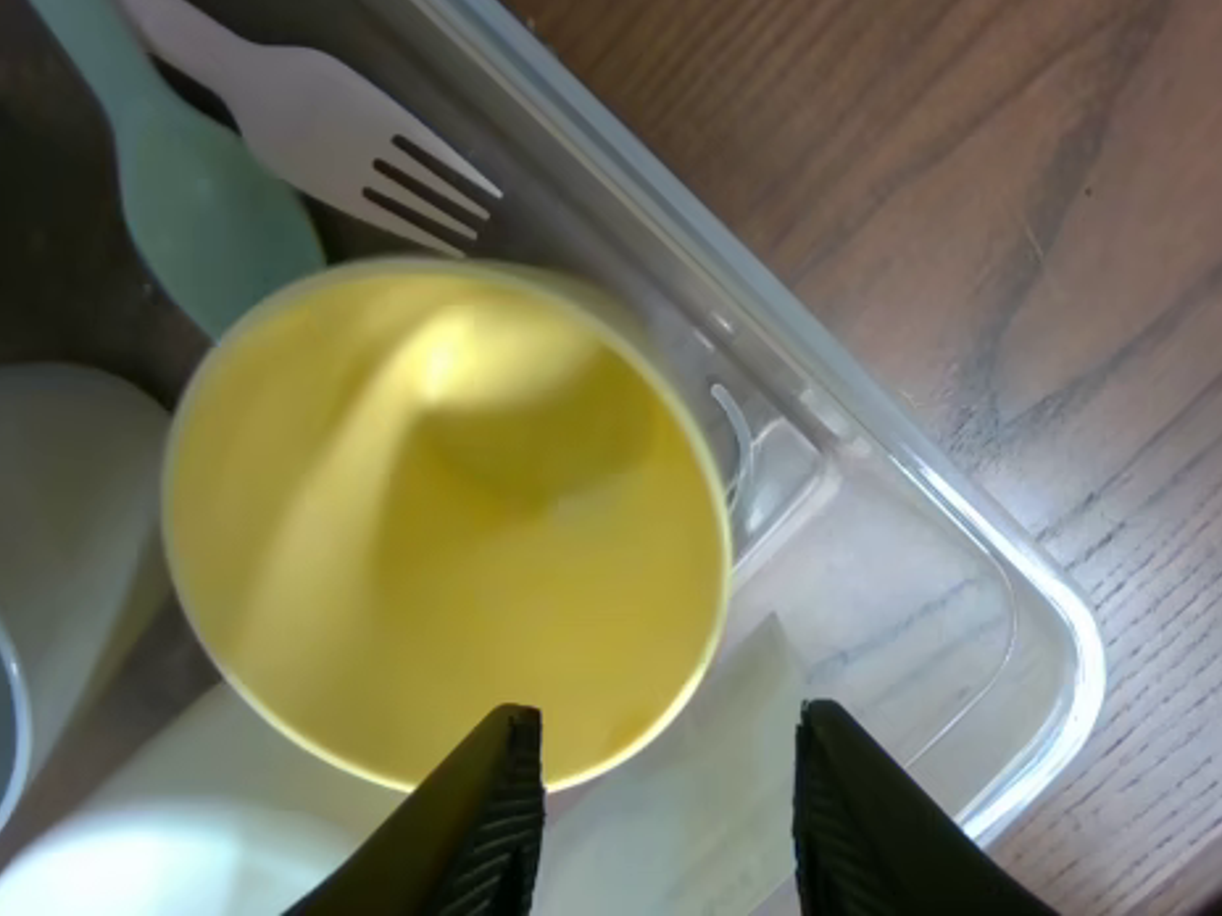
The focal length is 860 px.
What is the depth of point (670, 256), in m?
0.191
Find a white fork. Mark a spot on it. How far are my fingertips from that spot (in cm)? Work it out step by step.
Where the fingertips would meet: pixel (642, 747), depth: about 9.5 cm
White fork: pixel (330, 130), depth: about 18.1 cm
Forward = object depth - fingertip depth = 18.1 - 9.5 = 8.6 cm
Right of the fingertips: about -6.7 cm
Down from the fingertips: about -10.1 cm
Total distance = sqrt(forward^2 + right^2 + down^2) = sqrt(8.6^2 + (-6.7)^2 + (-10.1)^2) = 14.9 cm
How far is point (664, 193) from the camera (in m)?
0.188
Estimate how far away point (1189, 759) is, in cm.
22.8
